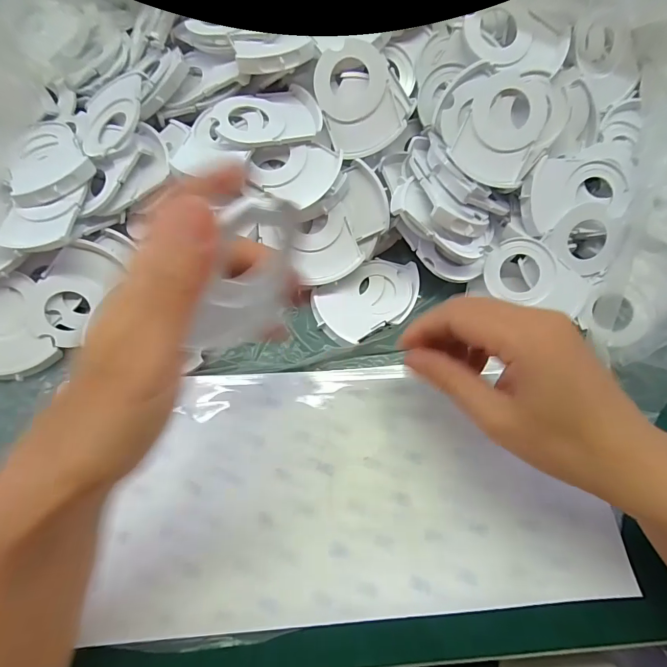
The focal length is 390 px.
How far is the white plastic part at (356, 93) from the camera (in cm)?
29.4
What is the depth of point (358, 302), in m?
0.30
